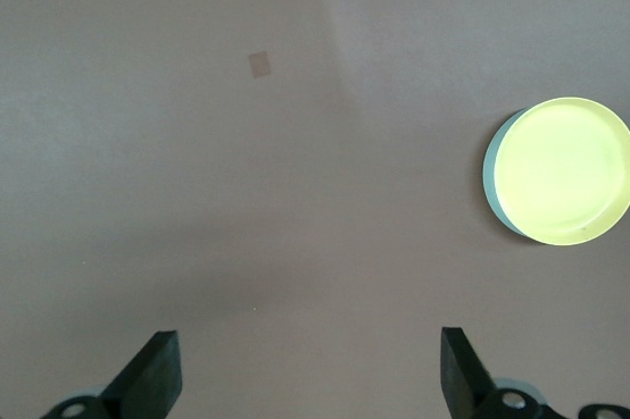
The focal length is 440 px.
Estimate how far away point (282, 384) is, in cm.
59.3
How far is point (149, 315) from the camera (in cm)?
57.9
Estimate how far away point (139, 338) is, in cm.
58.1
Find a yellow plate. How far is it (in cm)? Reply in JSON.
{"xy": [568, 160], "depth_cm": 56.7}
